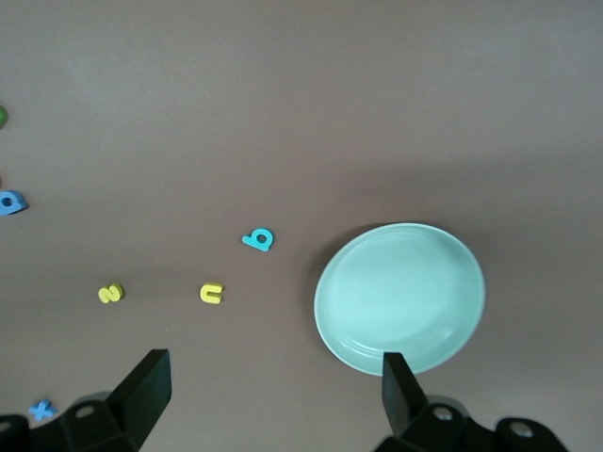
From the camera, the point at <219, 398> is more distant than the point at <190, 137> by 10 centimetres.
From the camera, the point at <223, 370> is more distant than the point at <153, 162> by 8 centimetres.
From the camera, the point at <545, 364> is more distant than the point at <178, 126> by 10 centimetres.
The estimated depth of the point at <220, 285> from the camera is 43 centimetres.
